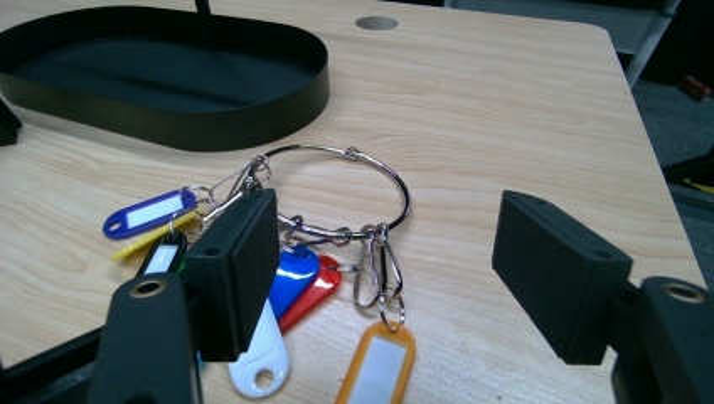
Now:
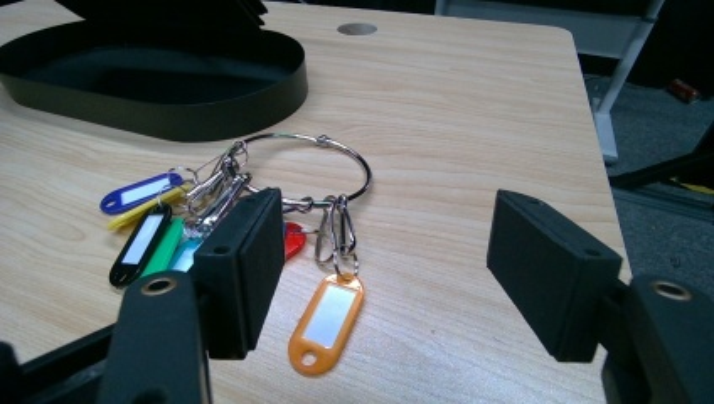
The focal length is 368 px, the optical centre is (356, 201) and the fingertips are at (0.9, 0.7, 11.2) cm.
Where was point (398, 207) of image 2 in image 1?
[442, 237]
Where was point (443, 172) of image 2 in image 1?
[489, 193]
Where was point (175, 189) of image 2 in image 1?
[190, 213]
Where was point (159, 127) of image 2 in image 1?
[168, 133]
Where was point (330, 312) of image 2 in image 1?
[378, 372]
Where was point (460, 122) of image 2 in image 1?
[500, 132]
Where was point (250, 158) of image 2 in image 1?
[272, 174]
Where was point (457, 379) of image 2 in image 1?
out of view
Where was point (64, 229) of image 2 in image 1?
[62, 257]
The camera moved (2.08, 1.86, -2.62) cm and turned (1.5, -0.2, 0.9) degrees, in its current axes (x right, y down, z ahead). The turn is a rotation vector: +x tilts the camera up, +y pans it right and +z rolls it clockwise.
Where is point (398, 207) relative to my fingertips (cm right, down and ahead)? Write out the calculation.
In image 1: (442, 237)
Lens distortion: small
With the camera's turn undone = (442, 237) rotated by (-1.5, 0.2, -0.9) degrees = (444, 245)
Parallax in x = 444 - 398 = 46 px
Pixels from centre = 444 - 356 = 88 px
Depth = (focal length * move right - pixels from centre * move ahead) / parallax = (368 * 2.08 - 88 * (-2.62)) / 46 = (765.44 - (-230.56)) / 46 = 996 / 46 = 21.7 cm
Right of the camera = (x - centre x) * depth / focal length = (398 - 356) * 21.7 / 368 = 2.5 cm
Down from the camera = (y - centre y) * depth / focal length = (207 - 201) * 21.7 / 368 = 0.4 cm
Offset = (right, down, depth) - fingertips = (2.5, 0.4, 21.7) - (0.9, 0.7, 11.2) = (1.6, -0.3, 10.5) cm
Between the fingers? no
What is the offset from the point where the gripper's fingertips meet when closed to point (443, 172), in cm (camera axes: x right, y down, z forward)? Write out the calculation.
In image 1: (489, 193)
Lens distortion: small
With the camera's turn undone = (489, 193) rotated by (-1.5, 0.2, -0.9) degrees = (490, 201)
Parallax in x = 490 - 443 = 47 px
Pixels from centre = 490 - 356 = 134 px
Depth = (focal length * move right - pixels from centre * move ahead) / parallax = (368 * 2.08 - 134 * (-2.62)) / 47 = (765.44 - (-351.08)) / 47 = 1116.52 / 47 = 23.8 cm
Right of the camera = (x - centre x) * depth / focal length = (443 - 356) * 23.8 / 368 = 5.6 cm
Down from the camera = (y - centre y) * depth / focal length = (172 - 201) * 23.8 / 368 = -1.9 cm
Offset = (right, down, depth) - fingertips = (5.6, -1.9, 23.8) - (0.9, 0.7, 11.2) = (4.7, -2.6, 12.6) cm
Between the fingers? no
